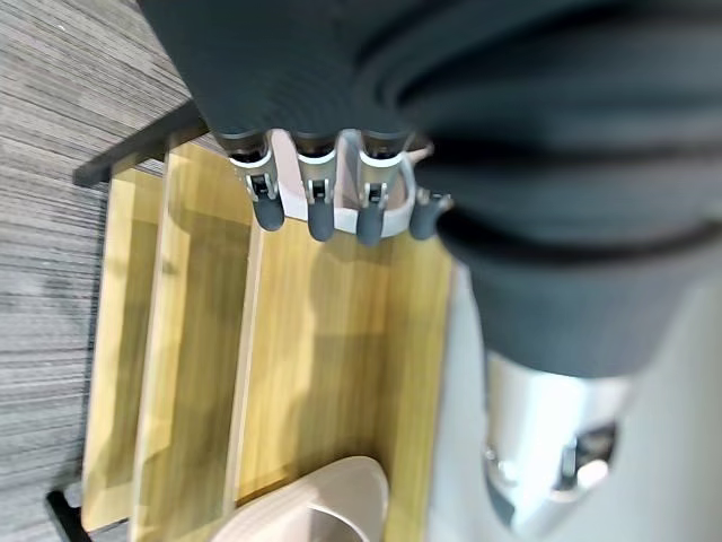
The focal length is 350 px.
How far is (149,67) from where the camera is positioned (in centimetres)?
55.8

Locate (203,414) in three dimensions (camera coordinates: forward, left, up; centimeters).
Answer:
(41.7, 19.5, -14.7)

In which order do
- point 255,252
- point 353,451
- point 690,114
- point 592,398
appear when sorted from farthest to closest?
point 353,451 → point 255,252 → point 592,398 → point 690,114

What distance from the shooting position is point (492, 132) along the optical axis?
5.0cm

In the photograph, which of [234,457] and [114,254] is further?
[114,254]

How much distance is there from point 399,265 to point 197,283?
231 millimetres

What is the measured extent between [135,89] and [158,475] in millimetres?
556

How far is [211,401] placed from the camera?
421 millimetres

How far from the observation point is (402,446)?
39.9 cm

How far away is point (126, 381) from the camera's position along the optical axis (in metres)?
0.497

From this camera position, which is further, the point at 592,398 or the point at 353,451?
the point at 353,451

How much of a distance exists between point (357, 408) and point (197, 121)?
316 mm

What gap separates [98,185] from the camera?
0.520 m

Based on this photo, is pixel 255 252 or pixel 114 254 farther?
pixel 114 254

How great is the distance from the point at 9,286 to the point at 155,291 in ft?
0.859

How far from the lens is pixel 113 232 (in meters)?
0.462

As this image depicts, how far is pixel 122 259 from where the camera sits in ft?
1.558

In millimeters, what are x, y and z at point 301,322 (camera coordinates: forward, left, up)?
(312, 59, -28)

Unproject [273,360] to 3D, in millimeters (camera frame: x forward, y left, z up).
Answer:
(291, 79, -58)

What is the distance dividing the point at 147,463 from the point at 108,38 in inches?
23.24

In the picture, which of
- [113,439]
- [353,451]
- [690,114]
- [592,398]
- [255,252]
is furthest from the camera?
[113,439]

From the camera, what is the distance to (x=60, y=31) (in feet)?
1.533

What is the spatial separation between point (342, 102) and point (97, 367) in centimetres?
55.4
